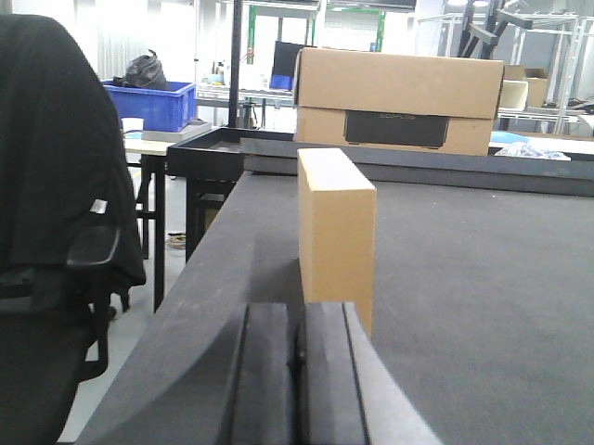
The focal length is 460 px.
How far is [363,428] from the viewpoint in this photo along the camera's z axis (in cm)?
7.0

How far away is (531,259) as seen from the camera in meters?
0.672

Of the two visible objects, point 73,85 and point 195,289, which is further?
point 73,85

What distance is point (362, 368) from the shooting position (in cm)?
8.6

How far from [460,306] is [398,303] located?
7.0 centimetres

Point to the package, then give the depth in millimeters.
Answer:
(336,236), 378 millimeters

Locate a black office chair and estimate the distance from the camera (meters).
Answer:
(56, 205), 1.048 meters

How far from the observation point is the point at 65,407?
0.882 meters

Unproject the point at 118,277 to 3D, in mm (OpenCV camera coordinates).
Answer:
(-415, 185, 1153)

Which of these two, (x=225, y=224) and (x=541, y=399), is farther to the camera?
(x=225, y=224)

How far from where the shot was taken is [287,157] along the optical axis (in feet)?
3.620

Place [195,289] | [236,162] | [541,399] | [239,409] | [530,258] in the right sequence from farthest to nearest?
[236,162]
[530,258]
[195,289]
[541,399]
[239,409]

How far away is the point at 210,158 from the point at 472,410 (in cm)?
129.8

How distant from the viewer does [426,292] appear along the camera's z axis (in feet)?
1.772

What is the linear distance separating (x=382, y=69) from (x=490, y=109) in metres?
0.274

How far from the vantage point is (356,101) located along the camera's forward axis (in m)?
1.079

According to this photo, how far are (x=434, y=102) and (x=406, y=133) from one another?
0.314 ft

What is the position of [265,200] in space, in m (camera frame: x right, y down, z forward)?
(-0.037, -0.006, 0.898)

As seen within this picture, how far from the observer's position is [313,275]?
0.387 m
